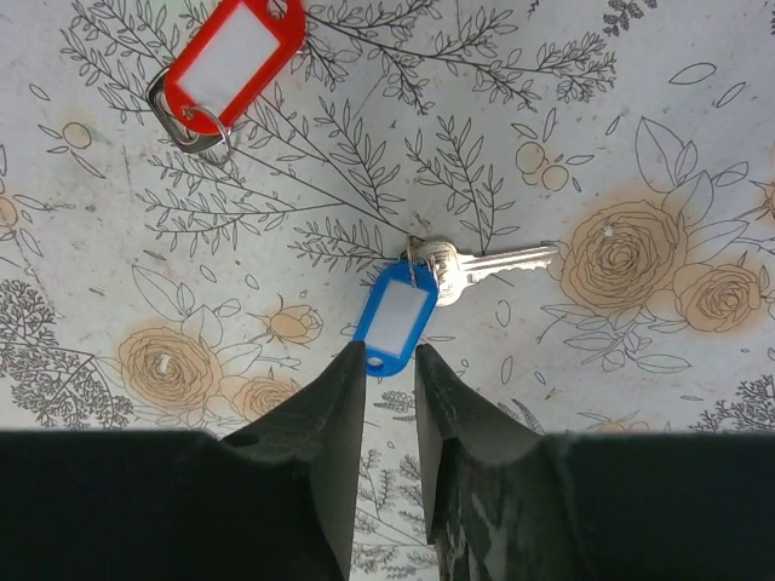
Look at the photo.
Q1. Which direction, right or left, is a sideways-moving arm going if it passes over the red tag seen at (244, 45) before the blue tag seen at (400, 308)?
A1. right

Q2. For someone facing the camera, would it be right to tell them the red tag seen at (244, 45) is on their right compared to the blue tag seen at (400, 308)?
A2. yes

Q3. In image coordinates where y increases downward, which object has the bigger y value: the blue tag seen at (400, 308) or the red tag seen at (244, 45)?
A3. the blue tag

